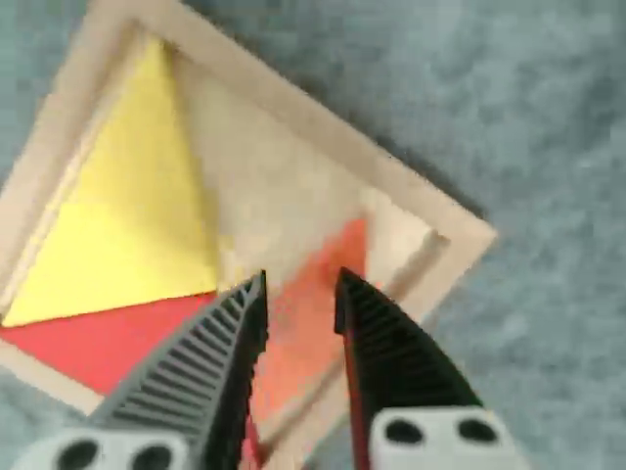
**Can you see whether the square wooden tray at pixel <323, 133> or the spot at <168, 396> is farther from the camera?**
the square wooden tray at pixel <323, 133>

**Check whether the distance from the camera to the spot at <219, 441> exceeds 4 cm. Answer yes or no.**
yes

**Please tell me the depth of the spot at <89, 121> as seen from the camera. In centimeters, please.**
11.8 cm

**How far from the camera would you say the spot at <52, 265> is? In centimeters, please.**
13.1 cm

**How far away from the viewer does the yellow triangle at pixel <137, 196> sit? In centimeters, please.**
12.3 cm

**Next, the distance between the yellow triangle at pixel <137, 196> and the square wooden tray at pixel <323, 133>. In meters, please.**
0.054 m

